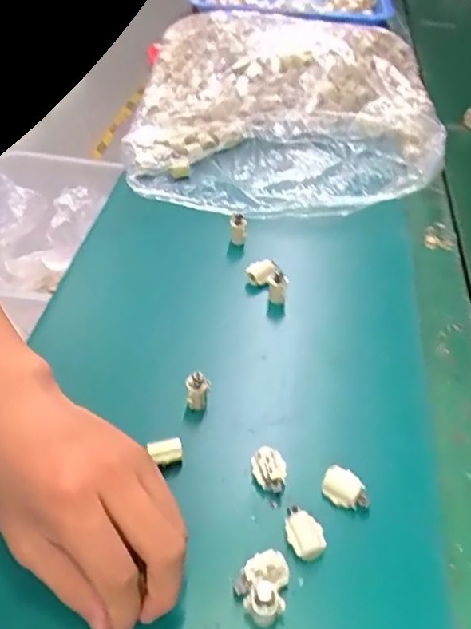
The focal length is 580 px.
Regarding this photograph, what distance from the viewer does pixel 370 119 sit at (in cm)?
68.1

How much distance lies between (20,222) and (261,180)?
2.635ft

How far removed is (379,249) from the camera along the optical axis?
59.8 centimetres

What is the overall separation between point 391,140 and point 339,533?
0.498 metres

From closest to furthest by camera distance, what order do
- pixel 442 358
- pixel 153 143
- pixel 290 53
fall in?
pixel 442 358 < pixel 153 143 < pixel 290 53

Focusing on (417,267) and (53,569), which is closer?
(53,569)

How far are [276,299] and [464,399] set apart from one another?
16.2 centimetres

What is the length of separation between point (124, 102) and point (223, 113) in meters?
1.829

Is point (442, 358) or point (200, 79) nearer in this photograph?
point (442, 358)

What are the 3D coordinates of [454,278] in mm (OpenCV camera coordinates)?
(197, -32, 522)

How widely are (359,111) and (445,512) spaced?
491 mm

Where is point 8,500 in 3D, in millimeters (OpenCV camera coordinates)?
(-112, 91, 282)

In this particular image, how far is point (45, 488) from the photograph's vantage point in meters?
0.267

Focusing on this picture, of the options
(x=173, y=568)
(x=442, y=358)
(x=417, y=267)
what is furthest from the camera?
(x=417, y=267)

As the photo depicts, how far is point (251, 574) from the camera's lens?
310 millimetres

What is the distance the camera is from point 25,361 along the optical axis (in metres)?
0.345

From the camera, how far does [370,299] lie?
0.574 meters

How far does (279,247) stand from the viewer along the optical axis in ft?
2.316

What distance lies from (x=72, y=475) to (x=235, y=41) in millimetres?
641

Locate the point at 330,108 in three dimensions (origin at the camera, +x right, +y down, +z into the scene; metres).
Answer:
(0.115, -0.250, 0.701)

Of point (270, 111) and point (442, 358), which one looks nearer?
point (442, 358)

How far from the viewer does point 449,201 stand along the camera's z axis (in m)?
0.617

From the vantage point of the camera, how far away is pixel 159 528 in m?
0.273
